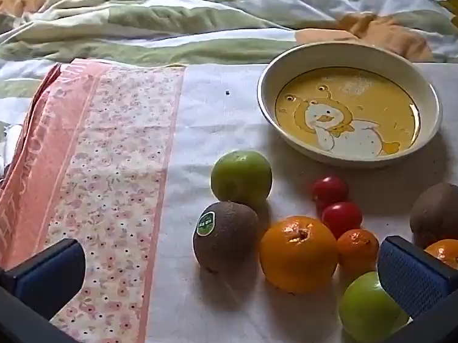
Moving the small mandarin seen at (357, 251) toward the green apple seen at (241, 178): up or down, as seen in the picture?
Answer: Up.
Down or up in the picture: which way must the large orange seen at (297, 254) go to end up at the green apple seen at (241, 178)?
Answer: Up.
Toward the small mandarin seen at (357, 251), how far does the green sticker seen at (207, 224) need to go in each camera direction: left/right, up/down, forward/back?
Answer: Right by 0.119 meters, down by 0.021 meters and back by 0.014 meters.
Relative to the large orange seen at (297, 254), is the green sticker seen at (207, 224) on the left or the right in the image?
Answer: Left.
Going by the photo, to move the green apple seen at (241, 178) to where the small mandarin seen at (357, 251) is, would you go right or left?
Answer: Right.
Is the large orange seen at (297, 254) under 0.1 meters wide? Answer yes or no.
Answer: Yes.
